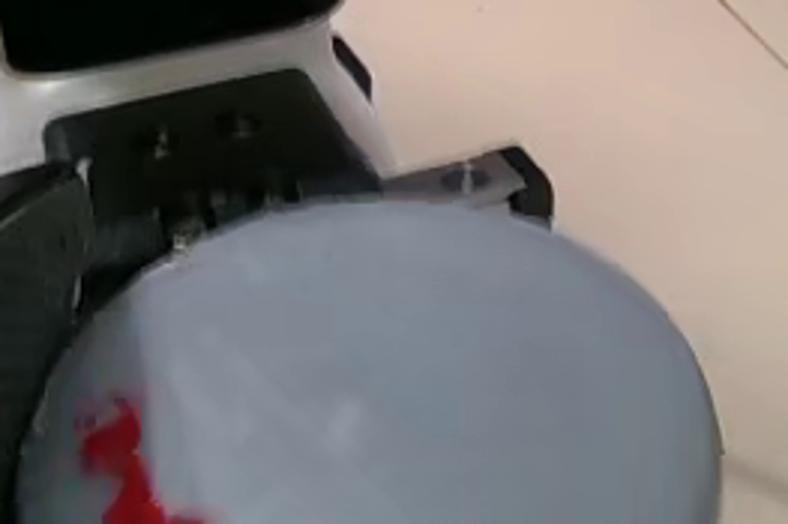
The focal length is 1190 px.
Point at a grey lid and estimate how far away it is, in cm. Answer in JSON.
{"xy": [432, 420], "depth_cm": 7.8}
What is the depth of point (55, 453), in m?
0.081
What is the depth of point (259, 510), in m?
0.074
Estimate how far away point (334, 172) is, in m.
0.142
